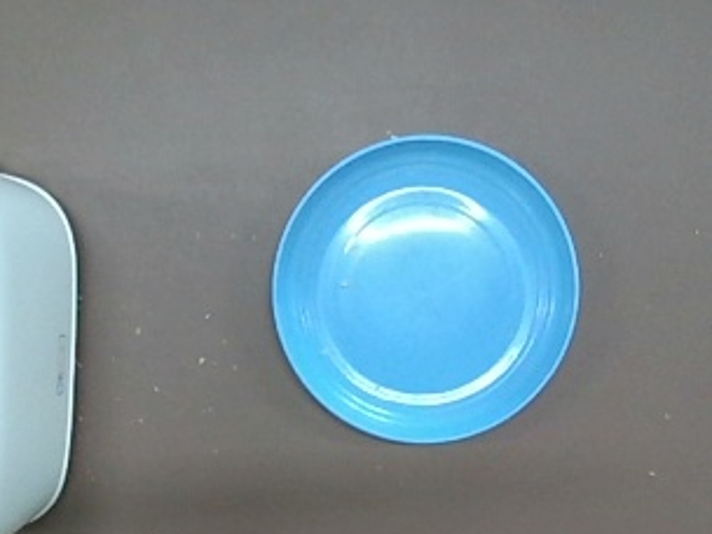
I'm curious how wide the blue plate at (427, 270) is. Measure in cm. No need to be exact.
Approx. 20 cm
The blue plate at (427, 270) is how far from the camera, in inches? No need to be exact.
Approx. 24 in
